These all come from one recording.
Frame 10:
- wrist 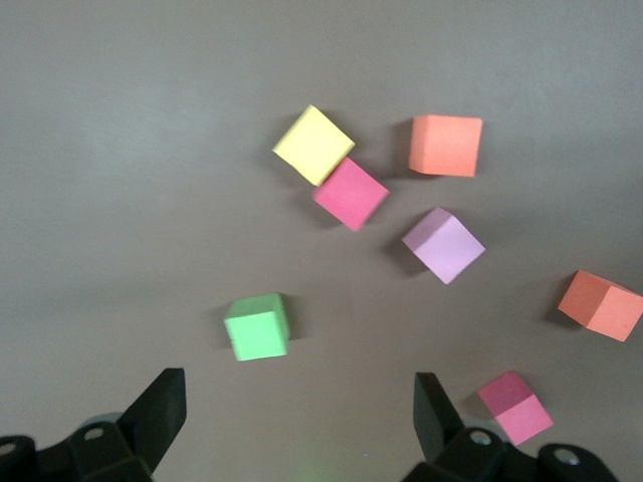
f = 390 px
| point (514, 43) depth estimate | 17.8 in. |
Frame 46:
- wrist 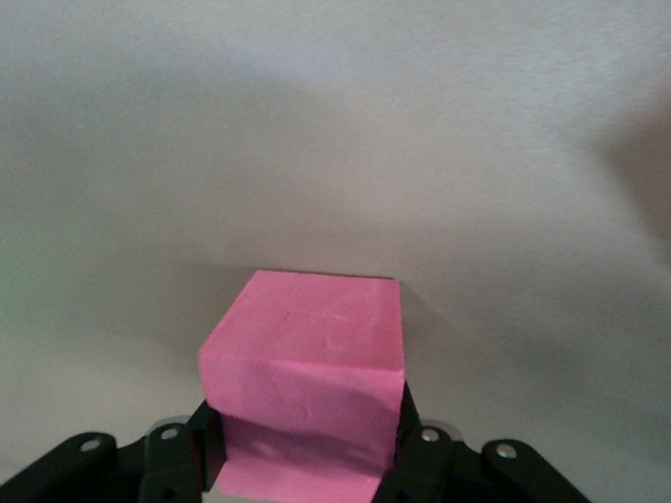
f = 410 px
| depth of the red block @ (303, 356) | 4.5 in. |
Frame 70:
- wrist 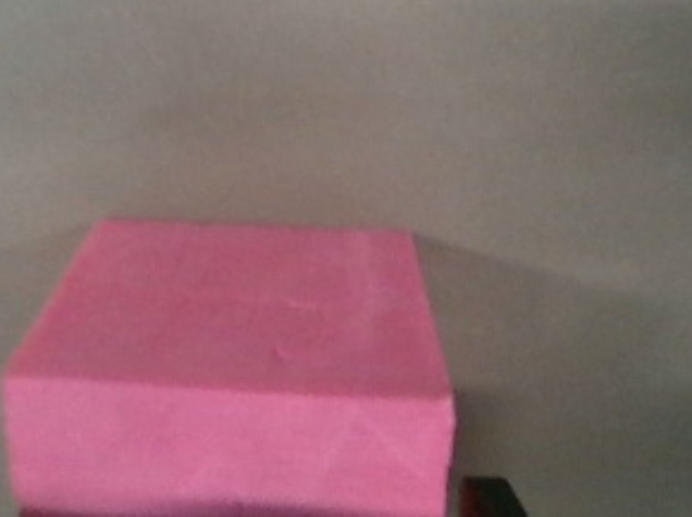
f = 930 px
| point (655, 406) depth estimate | 7.4 in. |
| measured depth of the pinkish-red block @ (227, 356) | 5.0 in. |
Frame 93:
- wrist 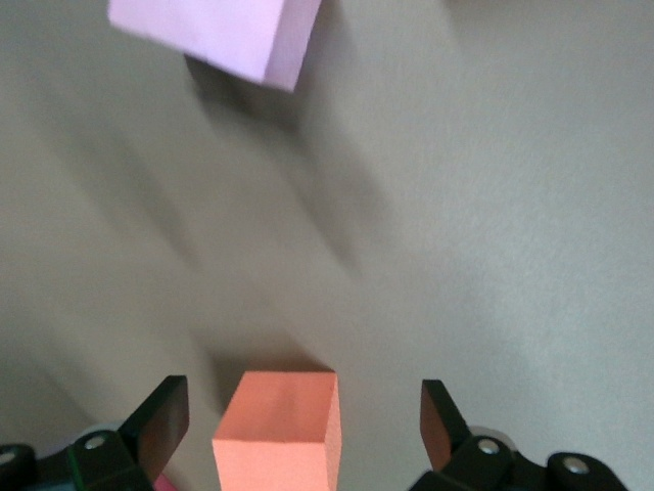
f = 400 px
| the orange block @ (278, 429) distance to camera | 8.3 in. |
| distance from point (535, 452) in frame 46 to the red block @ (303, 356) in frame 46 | 2.6 in. |
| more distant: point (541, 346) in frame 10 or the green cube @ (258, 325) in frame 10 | Point (541, 346) in frame 10. |
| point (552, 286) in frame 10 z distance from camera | 21.1 in. |
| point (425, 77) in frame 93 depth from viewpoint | 7.6 in. |
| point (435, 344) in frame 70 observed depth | 5.2 in. |
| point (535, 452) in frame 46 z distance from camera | 4.2 in. |
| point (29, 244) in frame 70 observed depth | 6.8 in. |
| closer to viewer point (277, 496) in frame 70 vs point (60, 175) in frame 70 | Point (277, 496) in frame 70. |
